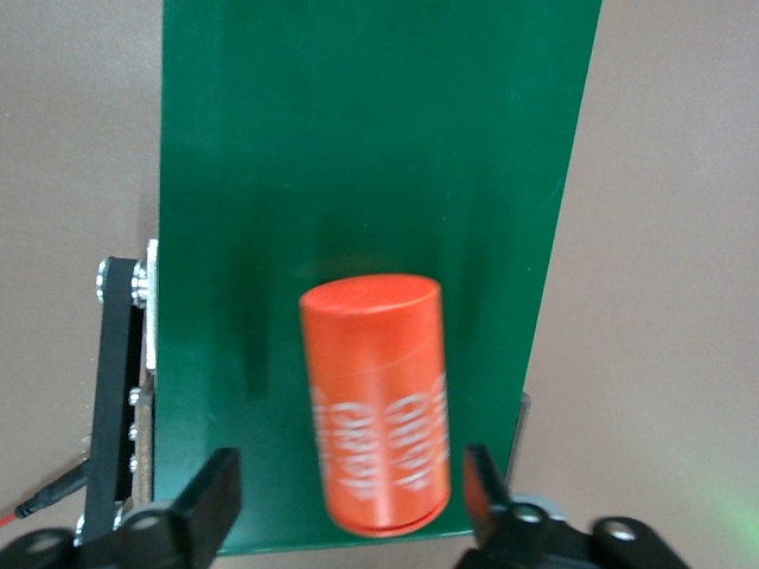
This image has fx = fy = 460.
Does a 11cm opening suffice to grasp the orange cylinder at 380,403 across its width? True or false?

True

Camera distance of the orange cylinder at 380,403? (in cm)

14.7

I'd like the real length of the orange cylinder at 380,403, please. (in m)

0.092

